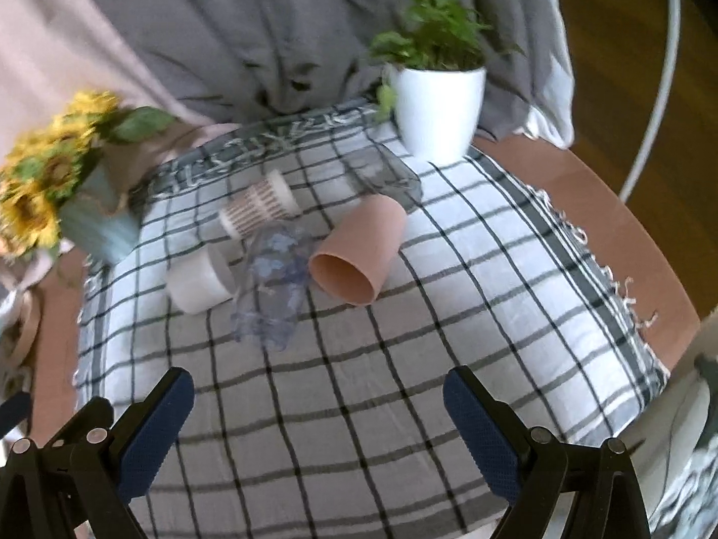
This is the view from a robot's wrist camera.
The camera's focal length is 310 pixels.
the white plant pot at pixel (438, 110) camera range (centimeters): 33.8
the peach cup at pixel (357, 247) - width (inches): 2.5
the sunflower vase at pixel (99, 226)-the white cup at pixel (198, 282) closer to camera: white cup
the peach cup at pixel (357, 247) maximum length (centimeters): 12.1
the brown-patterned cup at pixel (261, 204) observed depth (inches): 14.4
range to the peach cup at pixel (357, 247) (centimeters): 28.0
